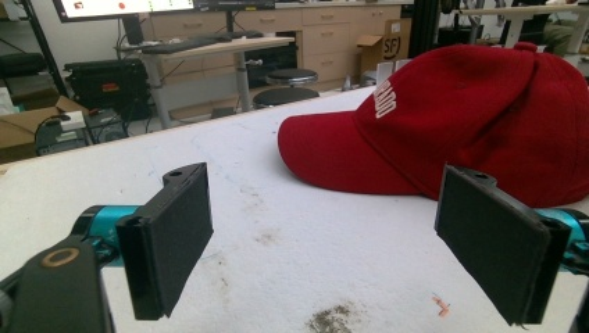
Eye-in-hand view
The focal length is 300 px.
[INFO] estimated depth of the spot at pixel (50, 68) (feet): 7.6
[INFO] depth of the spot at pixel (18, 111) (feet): 6.4
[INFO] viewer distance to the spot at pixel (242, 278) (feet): 0.6
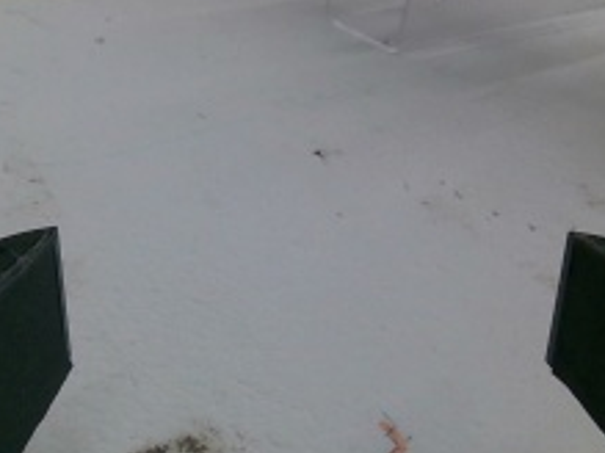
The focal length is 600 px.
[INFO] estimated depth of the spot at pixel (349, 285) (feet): 0.6
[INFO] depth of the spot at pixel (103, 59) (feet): 1.0
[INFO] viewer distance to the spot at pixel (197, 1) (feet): 1.3
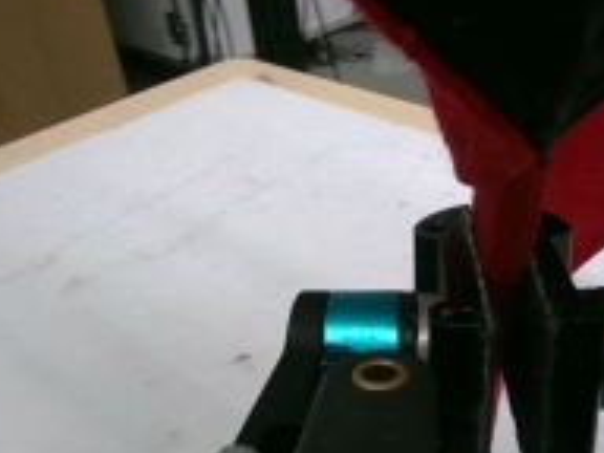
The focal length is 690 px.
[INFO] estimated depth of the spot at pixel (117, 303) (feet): 1.3
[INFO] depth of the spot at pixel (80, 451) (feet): 1.0
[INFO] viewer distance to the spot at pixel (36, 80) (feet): 6.3
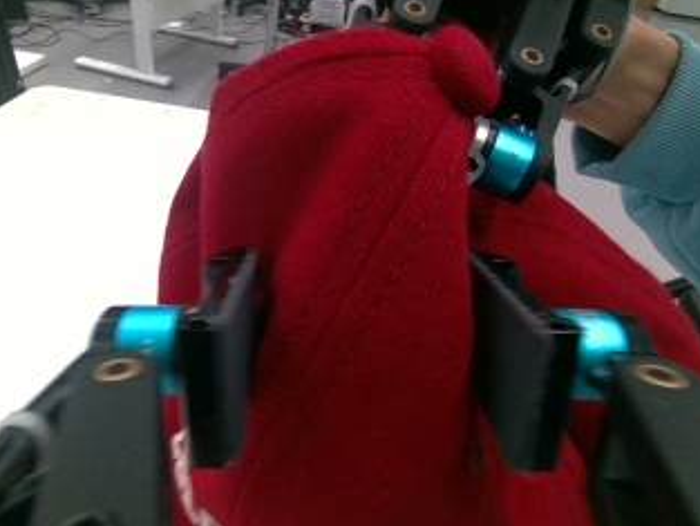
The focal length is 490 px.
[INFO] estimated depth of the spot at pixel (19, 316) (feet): 1.0
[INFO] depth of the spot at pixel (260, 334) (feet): 0.3
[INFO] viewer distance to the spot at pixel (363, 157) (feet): 0.3
